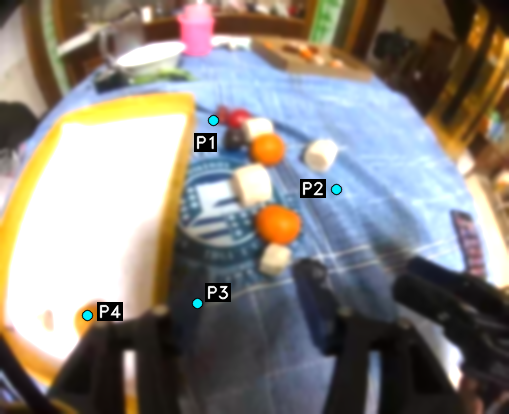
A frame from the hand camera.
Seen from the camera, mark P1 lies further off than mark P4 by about 16cm.
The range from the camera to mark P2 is 21cm.
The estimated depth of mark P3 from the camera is 14cm.
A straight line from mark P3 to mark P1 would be 22cm long.
